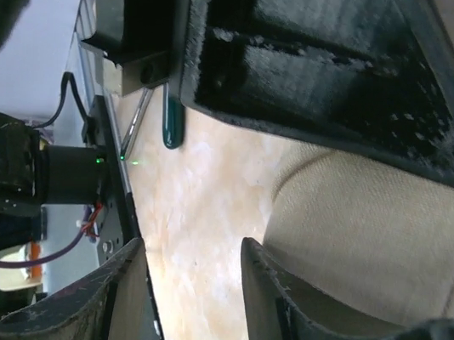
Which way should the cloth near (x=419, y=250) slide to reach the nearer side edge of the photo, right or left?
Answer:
Right.
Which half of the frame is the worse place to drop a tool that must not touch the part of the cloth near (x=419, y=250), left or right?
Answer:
Right.
